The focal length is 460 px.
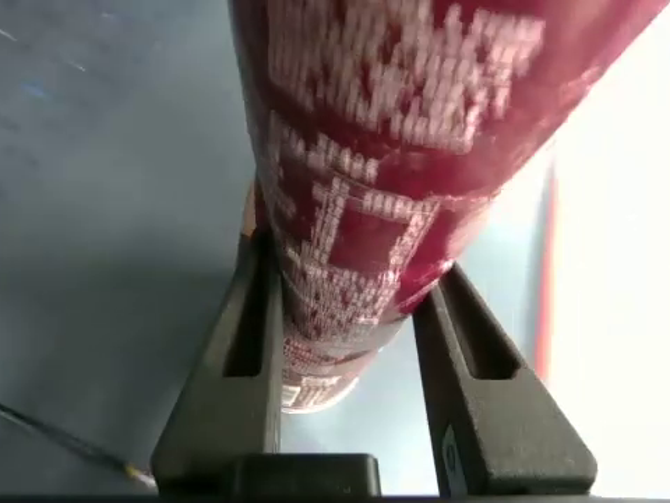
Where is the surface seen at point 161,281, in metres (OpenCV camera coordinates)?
(-0.084, 0.015, 0.219)

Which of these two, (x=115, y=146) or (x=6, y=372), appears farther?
(x=115, y=146)

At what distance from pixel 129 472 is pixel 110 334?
5.9 centimetres

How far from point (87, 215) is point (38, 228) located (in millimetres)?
23

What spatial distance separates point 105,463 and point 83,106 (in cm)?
20.2

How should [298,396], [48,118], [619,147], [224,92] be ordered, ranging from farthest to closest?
1. [619,147]
2. [224,92]
3. [48,118]
4. [298,396]

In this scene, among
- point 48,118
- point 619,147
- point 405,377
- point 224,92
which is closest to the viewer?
point 405,377

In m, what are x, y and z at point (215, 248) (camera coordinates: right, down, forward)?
(-0.061, -0.001, 0.234)

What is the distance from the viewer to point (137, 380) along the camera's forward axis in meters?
0.193

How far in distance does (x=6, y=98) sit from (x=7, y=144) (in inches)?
0.92

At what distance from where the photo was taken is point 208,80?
302mm

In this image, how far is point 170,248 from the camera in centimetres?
23.0

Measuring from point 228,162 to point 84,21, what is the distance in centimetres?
12.3

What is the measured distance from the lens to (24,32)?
23.1cm

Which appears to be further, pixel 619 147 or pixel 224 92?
pixel 619 147

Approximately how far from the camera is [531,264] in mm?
261

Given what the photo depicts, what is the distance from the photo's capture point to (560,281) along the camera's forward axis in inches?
10.41

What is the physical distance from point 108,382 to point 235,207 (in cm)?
10.8

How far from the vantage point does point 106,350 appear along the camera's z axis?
197 mm

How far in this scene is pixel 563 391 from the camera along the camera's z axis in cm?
23.2

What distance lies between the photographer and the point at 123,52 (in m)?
0.298

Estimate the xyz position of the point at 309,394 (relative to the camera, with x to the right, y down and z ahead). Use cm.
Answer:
(-0.9, 4.8, 15.3)

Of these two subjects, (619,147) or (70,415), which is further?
(619,147)
